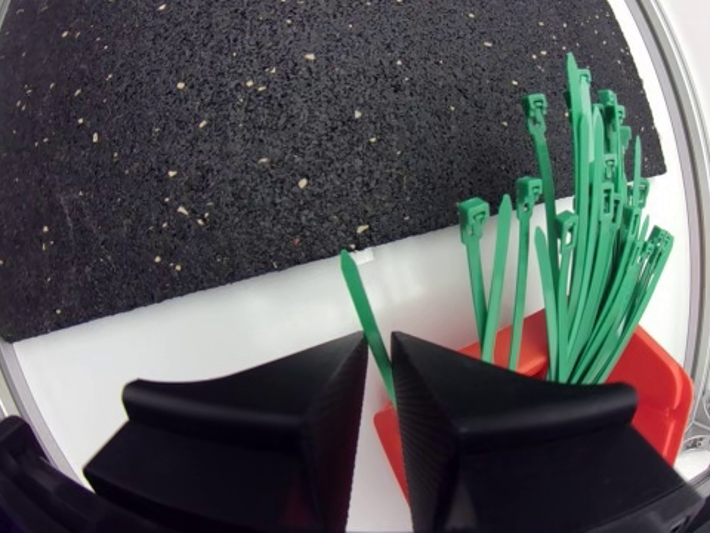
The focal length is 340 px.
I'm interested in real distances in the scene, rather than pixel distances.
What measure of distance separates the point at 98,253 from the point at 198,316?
7.0 centimetres

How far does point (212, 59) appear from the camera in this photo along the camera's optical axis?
147 mm

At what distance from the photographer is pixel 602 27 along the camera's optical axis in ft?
0.611

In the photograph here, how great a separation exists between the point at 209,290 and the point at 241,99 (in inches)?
3.97

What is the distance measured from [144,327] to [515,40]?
0.978 ft

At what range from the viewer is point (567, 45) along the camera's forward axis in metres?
0.181

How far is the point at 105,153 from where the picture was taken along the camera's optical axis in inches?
5.59

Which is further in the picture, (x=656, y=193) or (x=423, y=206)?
(x=656, y=193)

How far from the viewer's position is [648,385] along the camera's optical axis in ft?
0.382

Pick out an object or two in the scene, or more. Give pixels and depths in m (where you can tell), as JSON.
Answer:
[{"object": "single green tie", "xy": [358, 301]}, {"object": "red box", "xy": [654, 388], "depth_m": 0.113}]

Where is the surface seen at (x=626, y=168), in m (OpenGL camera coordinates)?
(0.220, 0.079, -0.200)

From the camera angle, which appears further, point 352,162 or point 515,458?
point 352,162

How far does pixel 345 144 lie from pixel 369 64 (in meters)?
0.050

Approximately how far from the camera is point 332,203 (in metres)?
0.167

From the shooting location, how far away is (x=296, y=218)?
0.165 m

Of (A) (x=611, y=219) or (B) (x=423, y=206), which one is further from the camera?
(B) (x=423, y=206)

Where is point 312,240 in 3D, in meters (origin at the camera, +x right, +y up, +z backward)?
(-0.021, 0.013, -0.167)

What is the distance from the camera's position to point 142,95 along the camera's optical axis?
0.142 metres
